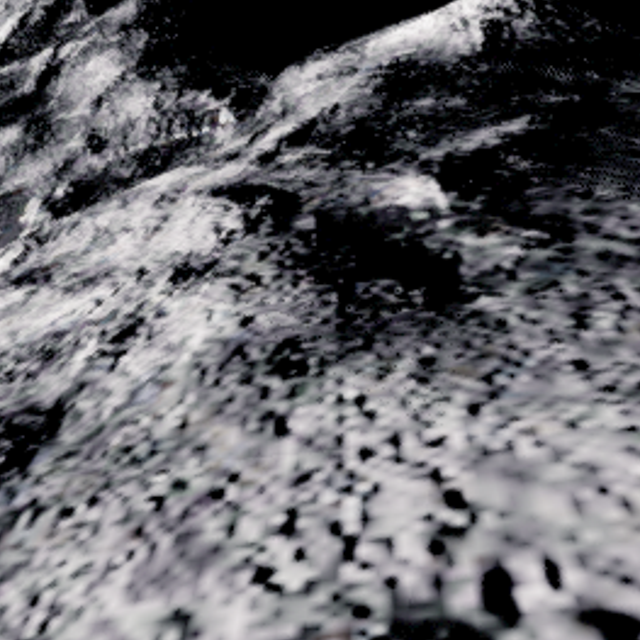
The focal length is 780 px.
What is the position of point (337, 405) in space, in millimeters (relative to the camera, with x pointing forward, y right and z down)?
(1250, 21, 141)

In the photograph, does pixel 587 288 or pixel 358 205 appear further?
pixel 358 205

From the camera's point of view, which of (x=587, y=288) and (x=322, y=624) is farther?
(x=587, y=288)

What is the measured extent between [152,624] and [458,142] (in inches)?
74.1

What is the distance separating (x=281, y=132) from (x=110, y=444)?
200 centimetres

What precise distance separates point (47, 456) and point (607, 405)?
3.04 ft

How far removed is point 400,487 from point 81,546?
469mm

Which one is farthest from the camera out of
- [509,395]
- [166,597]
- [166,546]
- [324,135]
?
[324,135]

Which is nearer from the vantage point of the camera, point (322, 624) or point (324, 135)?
point (322, 624)

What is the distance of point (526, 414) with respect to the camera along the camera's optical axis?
113 centimetres

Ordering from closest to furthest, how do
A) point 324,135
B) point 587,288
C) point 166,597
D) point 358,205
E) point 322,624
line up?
point 322,624 < point 166,597 < point 587,288 < point 358,205 < point 324,135

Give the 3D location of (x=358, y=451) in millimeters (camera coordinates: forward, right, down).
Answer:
(1133, 52, 195)

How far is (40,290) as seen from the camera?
7.55 ft

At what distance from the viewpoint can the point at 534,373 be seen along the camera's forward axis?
124 centimetres

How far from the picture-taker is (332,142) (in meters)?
2.71

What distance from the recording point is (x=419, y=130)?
2660 millimetres

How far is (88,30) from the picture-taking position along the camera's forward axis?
5716 millimetres

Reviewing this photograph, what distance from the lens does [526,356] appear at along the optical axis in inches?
50.8

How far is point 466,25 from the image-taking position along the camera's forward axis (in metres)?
3.79

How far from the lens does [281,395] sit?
4.32ft

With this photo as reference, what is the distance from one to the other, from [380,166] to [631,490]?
62.8 inches

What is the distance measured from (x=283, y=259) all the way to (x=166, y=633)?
113 centimetres

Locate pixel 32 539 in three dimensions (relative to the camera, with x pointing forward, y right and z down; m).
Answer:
(1.13, -0.45, 0.34)
